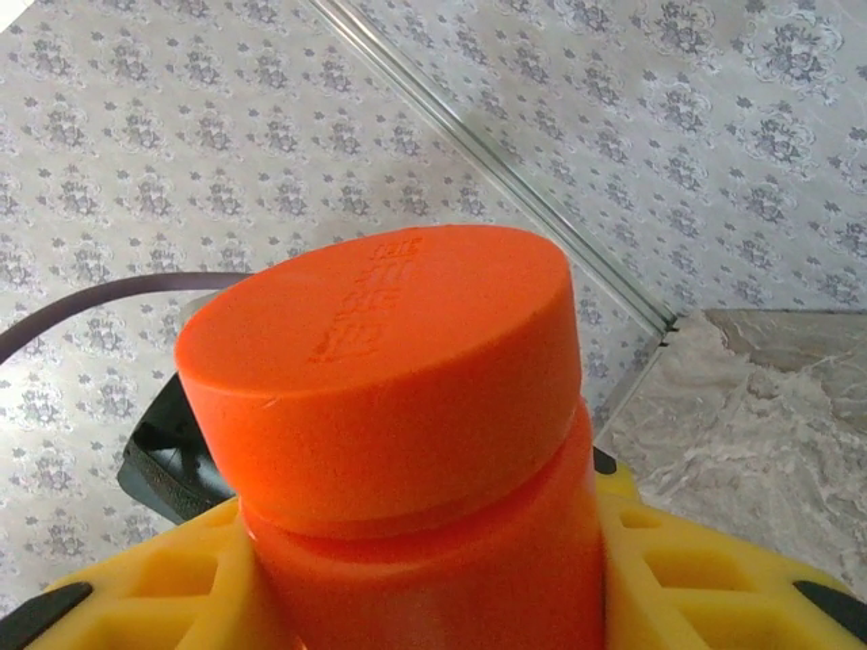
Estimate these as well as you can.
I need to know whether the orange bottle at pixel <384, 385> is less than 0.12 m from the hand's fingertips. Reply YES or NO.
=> YES.
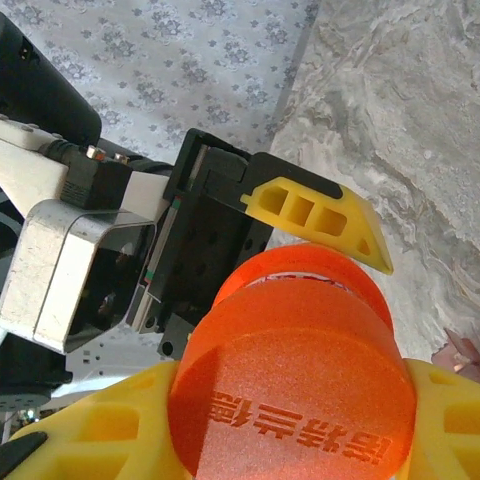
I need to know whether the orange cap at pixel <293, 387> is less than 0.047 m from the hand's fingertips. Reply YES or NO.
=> YES.
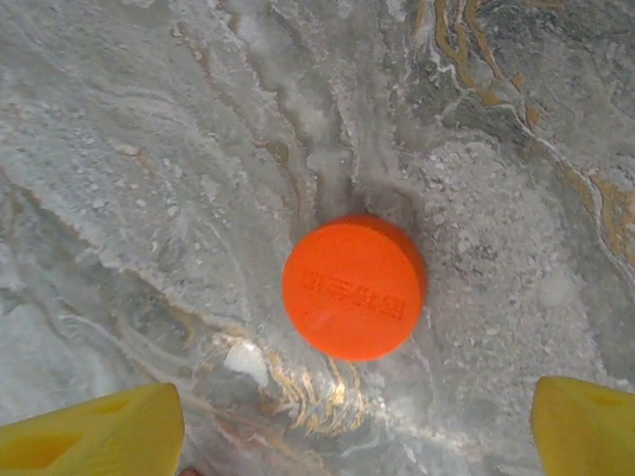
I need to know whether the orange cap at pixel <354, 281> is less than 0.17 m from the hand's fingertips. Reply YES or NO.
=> YES.
